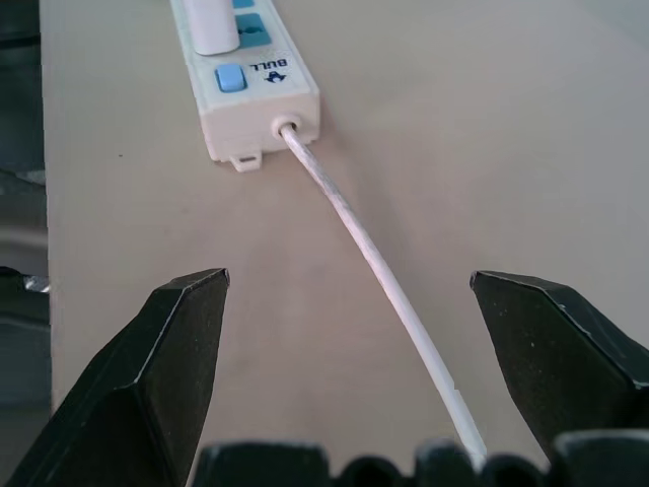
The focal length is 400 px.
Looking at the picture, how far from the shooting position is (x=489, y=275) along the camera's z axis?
9.7 centimetres

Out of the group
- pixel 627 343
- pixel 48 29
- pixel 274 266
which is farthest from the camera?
pixel 48 29

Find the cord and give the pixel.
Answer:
(375, 264)

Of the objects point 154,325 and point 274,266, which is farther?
point 274,266

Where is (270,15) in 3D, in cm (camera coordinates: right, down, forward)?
(-2.7, -12.6, 22.0)

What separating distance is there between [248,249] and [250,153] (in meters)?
0.051

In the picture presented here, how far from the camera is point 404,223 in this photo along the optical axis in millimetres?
189

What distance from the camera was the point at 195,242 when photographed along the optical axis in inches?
7.11

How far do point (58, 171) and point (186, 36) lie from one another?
0.313 ft

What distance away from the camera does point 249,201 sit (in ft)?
0.646

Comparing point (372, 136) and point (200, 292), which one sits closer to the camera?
point (200, 292)

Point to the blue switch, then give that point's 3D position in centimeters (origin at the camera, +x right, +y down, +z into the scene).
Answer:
(230, 77), at (-4.0, -7.6, 18.2)

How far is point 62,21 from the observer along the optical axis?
276 millimetres

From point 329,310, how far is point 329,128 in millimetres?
117

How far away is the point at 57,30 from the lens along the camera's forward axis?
270 millimetres

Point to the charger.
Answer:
[214,24]

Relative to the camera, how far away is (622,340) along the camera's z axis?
0.203ft

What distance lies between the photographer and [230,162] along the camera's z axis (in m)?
0.211

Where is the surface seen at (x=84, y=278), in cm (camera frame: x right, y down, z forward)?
(-9.9, 1.5, 16.9)

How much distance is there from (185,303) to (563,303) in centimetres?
6.6
